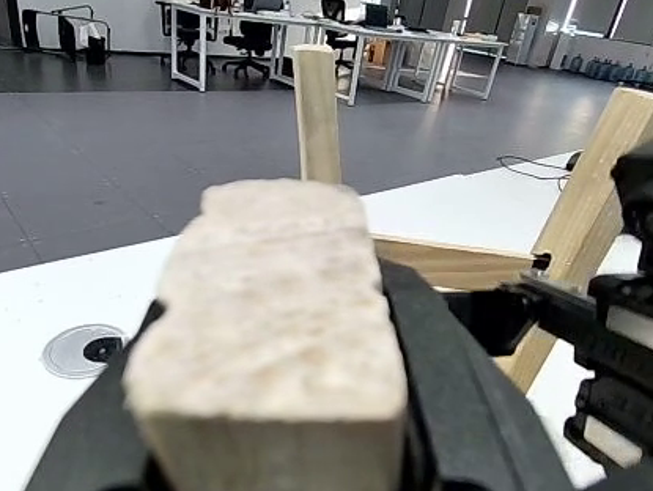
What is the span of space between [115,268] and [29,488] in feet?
1.279

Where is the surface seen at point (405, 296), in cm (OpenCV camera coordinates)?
(1.3, 0.8, 7.5)

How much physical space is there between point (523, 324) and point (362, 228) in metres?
0.142

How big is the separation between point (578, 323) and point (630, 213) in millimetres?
45

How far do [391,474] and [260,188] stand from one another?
0.053 meters

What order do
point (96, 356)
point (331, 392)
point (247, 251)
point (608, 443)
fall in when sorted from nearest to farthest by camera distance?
point (331, 392) < point (247, 251) < point (608, 443) < point (96, 356)

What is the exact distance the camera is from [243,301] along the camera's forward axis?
6.3 cm

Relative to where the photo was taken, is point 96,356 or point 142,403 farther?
point 96,356

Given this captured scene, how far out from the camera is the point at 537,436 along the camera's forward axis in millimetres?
55

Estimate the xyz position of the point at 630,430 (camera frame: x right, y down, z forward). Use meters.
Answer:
(0.105, 0.064, 0.161)

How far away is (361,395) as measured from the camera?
5.2 centimetres

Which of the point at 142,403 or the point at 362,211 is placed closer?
the point at 142,403

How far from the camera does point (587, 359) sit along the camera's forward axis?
0.584 feet

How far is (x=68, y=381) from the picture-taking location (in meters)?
0.298

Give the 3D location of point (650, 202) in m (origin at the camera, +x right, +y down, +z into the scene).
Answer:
(0.104, -0.014, 0.153)

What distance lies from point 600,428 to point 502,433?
14.7 cm

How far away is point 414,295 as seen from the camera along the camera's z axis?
2.98 inches

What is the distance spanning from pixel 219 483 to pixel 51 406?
27.6 centimetres

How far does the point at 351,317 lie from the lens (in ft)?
0.202

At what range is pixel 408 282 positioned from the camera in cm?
7.9

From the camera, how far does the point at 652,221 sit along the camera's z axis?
0.155 metres

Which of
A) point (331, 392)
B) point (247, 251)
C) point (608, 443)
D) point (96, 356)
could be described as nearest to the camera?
point (331, 392)
